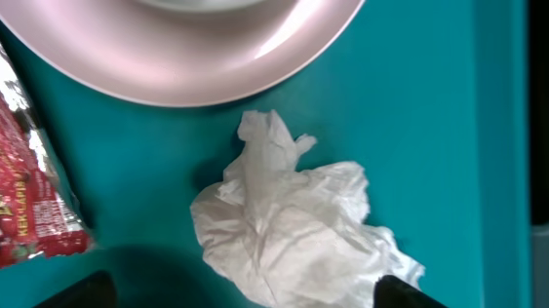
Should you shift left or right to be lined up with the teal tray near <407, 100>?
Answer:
right
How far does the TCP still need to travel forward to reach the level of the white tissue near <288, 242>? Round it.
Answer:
about 4 cm
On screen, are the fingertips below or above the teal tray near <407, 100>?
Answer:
below
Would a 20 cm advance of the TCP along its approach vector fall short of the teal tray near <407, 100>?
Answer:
no
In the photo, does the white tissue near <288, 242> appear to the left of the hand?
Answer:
no
